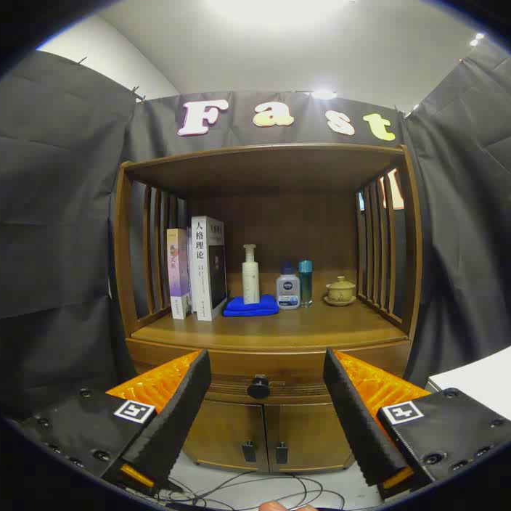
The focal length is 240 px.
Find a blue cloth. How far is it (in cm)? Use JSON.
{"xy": [236, 308], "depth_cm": 55.1}
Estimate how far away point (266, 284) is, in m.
0.712
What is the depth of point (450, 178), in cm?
93.5
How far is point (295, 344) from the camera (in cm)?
38.3
